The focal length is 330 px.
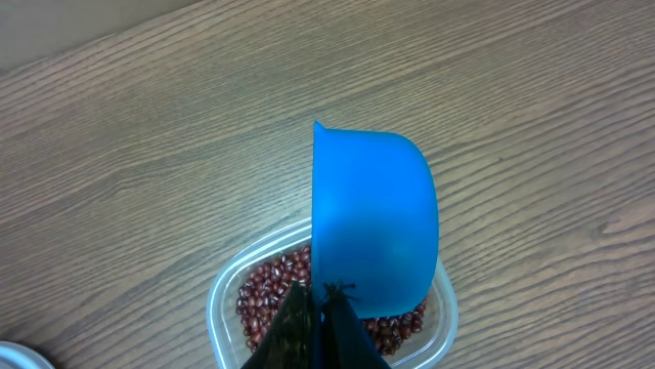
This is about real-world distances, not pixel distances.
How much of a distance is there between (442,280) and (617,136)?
24.5cm

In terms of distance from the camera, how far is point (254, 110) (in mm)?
327

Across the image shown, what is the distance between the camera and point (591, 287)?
0.928 feet

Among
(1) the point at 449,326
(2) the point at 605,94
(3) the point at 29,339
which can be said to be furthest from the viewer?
(2) the point at 605,94

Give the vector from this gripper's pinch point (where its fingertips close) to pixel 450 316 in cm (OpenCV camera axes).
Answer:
(8.2, 5.1, 11.8)

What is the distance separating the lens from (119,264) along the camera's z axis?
29.6 cm

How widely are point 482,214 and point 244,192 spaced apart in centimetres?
21.9

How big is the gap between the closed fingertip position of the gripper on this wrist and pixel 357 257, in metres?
0.016

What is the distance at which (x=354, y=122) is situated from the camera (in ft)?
1.055

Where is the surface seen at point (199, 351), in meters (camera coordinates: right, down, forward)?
(-0.106, 0.142, 0.279)

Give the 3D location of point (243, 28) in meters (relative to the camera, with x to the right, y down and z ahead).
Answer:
(-0.086, -0.163, 0.348)

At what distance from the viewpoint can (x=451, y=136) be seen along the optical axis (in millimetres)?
316

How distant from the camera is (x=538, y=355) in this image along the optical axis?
0.272 metres

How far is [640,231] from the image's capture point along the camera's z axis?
0.292 metres

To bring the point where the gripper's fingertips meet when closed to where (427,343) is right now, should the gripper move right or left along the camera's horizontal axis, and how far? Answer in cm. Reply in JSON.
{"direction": "right", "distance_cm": 6.7}

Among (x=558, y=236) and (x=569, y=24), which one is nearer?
(x=558, y=236)

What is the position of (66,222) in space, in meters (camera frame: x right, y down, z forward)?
(-0.241, 0.037, 0.306)

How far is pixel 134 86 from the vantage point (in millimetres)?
336

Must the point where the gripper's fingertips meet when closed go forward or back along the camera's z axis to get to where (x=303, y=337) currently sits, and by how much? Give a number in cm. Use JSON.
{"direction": "back", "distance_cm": 3.1}

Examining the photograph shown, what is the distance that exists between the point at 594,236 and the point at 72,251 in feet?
1.543

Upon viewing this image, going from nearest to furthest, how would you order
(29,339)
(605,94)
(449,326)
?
(449,326) → (29,339) → (605,94)

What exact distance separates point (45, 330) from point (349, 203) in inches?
13.16

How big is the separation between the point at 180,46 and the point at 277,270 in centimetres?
25.6

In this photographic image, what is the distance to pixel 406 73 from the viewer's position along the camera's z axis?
0.332m

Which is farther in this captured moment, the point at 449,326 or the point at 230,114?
the point at 230,114

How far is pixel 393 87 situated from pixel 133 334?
0.327 m
